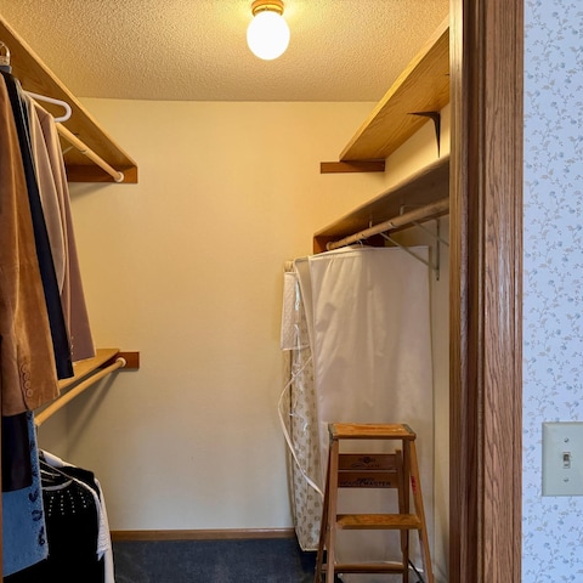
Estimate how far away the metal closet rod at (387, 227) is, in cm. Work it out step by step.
Edges: (326, 248), (449, 205)
Real size ≈ 41.0 cm
Apparent size = √((449 - 326)² + (248 - 205)²) = 130 px
Focal length ≈ 450 px
Depth = focal length × real size / apparent size = 450 × 41.0 / 130 = 141.9 cm
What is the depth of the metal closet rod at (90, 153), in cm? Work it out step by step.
Edges: (56, 127), (123, 181)
Real size ≈ 35.4 cm
Apparent size = √((123 - 56)² + (181 - 127)²) = 86 px
Depth = focal length × real size / apparent size = 450 × 35.4 / 86 = 185.2 cm
